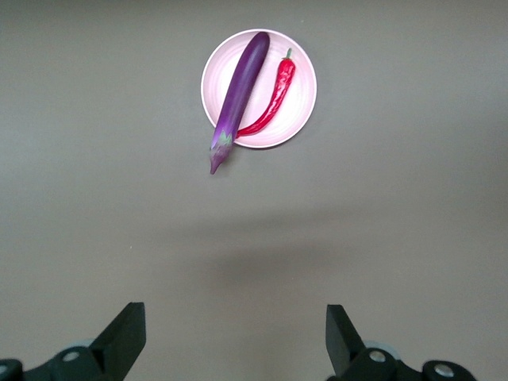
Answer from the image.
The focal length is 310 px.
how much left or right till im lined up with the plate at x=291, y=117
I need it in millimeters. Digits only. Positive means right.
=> 72
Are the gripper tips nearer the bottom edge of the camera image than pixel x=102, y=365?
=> no
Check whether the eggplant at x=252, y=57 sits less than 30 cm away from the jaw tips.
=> no
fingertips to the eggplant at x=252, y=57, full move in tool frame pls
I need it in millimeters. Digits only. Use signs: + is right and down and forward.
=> (4, -256, 363)
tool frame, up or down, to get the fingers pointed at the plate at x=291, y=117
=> up
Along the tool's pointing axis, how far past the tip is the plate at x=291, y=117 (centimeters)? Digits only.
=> 39.9
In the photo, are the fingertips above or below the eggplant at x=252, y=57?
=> below
